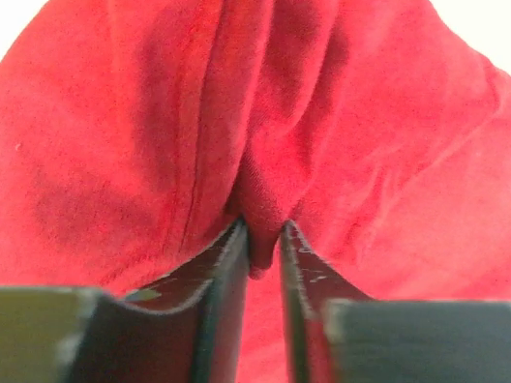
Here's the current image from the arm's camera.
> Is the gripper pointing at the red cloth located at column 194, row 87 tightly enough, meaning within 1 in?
no
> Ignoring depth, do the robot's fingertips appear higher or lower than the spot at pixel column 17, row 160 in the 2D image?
lower
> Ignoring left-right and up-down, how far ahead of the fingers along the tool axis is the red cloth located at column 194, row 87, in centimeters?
~2.5 cm
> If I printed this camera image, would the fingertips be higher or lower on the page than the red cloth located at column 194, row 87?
lower
